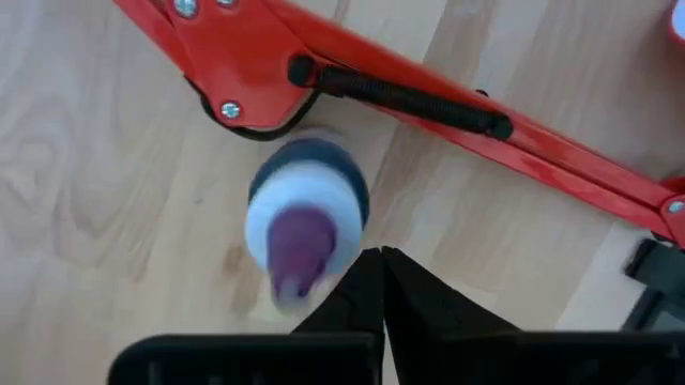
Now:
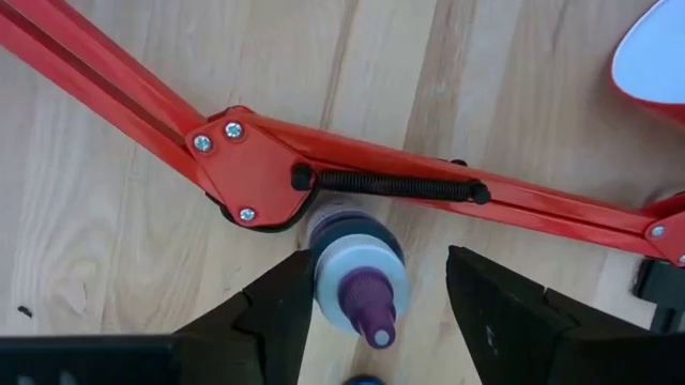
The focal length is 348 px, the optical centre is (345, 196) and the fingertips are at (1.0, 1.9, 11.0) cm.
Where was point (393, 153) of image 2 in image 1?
[412, 62]
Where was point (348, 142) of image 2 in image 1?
[362, 39]
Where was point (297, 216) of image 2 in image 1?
[288, 125]
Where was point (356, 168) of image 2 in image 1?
[367, 73]
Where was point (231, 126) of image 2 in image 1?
out of view
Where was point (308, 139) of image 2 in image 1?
[316, 25]
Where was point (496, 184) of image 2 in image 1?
[518, 121]
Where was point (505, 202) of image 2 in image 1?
[523, 145]
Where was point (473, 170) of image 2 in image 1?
[495, 102]
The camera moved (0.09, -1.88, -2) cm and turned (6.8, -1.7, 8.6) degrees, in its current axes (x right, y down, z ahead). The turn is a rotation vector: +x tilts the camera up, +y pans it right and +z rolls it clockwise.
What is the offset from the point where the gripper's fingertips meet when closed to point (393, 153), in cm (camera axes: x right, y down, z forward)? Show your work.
Match in image 1: (412, 62)
Lens distortion: small
Corrected for the turn = (412, 62) rotated by (-6.8, 1.7, -8.6) degrees = (403, 98)
Disparity in y = 98 − 153 = -55 px
Pixels from centre = 98 − 196 = -98 px
Depth = (focal length × move down − pixels from centre × move ahead) / disparity = (348 × (-1.88) − (-98) × (-2)) / (-55) = (-654.24 − 196) / (-55) = -850.24 / (-55) = 15.5 cm
Right of the camera = (x − centre x) × depth / focal length = (393 − 345) × 15.5 / 348 = 2.1 cm
Down from the camera = (y − centre y) × depth / focal length = (153 − 196) × 15.5 / 348 = -1.9 cm
From the fingertips = (right, down, depth) − fingertips = (2.1, -1.9, 15.5) − (1.0, 1.9, 11.0) = (1.1, -3.8, 4.5) cm
Between the fingers? no
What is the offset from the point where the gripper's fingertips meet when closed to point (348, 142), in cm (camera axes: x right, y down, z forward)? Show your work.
Match in image 1: (362, 39)
Lens distortion: small
Corrected for the turn = (362, 39) rotated by (-6.8, 1.7, -8.6) degrees = (352, 85)
Disparity in y = 85 − 142 = -57 px
Pixels from centre = 85 − 196 = -111 px
Depth = (focal length × move down − pixels from centre × move ahead) / disparity = (348 × (-1.88) − (-111) × (-2)) / (-57) = (-654.24 − 222) / (-57) = -876.24 / (-57) = 15.4 cm
Right of the camera = (x − centre x) × depth / focal length = (348 − 345) × 15.4 / 348 = 0.1 cm
Down from the camera = (y − centre y) × depth / focal length = (142 − 196) × 15.4 / 348 = -2.4 cm
From the fingertips = (right, down, depth) − fingertips = (0.1, -2.4, 15.4) − (1.0, 1.9, 11.0) = (-0.9, -4.3, 4.4) cm
Between the fingers? no
